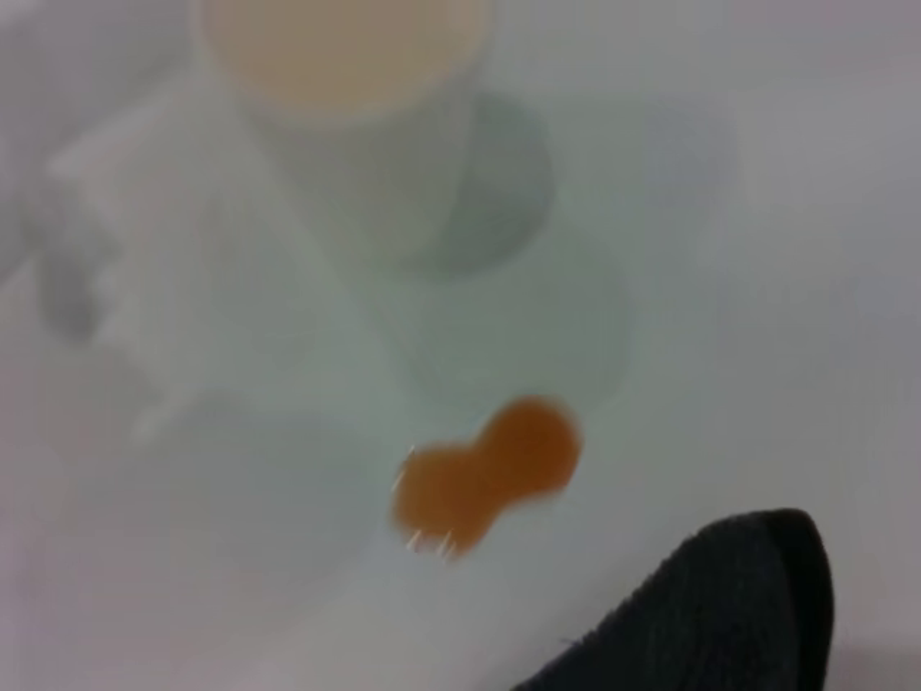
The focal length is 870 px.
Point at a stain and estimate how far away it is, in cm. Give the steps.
Position in the image: (485, 471)
Endpoints: (397, 525), (577, 431)
Size in pixels = sqrt((577 - 397)**2 + (525 - 431)**2) = 203 px
Physical size ~ 6.0 cm
Depth = focal length * physical size / size in pixels = 870 * 6.0 / 203 = 25.7 cm
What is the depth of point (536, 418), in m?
0.27
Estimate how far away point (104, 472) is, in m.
0.26
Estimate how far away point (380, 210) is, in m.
0.27
